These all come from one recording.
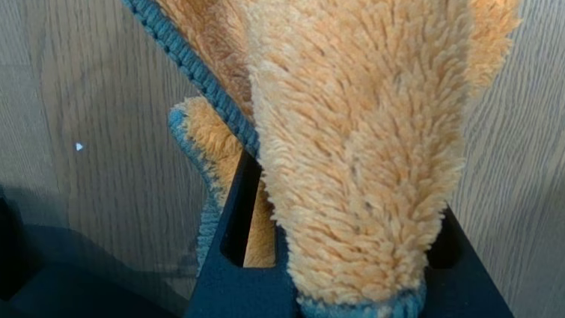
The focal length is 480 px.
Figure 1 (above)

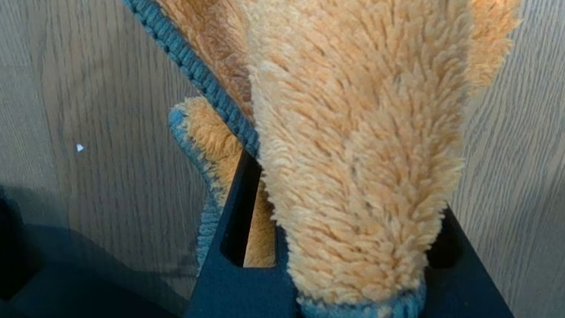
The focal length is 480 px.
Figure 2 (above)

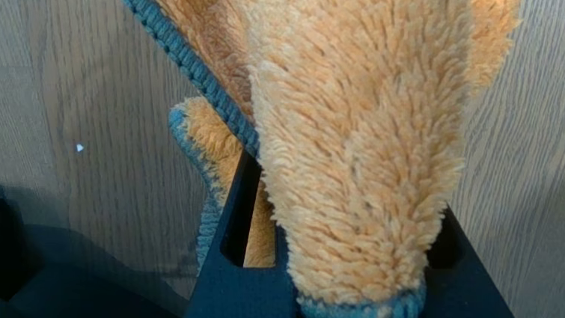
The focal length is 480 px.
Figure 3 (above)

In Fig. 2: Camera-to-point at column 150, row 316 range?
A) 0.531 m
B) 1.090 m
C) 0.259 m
A

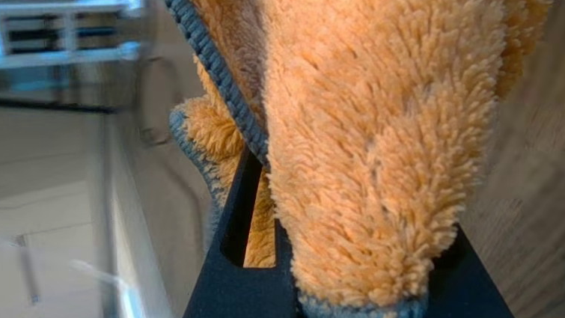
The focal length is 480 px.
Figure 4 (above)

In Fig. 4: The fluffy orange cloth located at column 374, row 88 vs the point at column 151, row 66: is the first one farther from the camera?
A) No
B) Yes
A

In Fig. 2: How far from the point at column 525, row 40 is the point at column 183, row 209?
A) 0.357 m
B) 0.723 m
A

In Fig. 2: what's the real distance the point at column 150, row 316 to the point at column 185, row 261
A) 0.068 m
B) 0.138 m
A

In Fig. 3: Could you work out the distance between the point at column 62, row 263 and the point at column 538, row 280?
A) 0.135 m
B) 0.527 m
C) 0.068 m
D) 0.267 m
B

